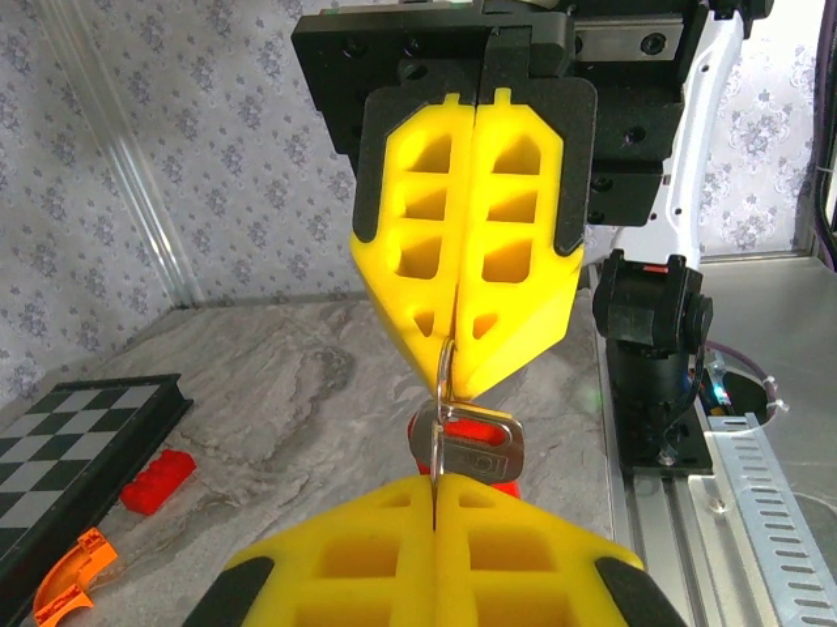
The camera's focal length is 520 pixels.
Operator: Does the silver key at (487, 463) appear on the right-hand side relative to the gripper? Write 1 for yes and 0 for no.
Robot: 1
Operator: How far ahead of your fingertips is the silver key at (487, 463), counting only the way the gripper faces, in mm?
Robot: 20 millimetres.
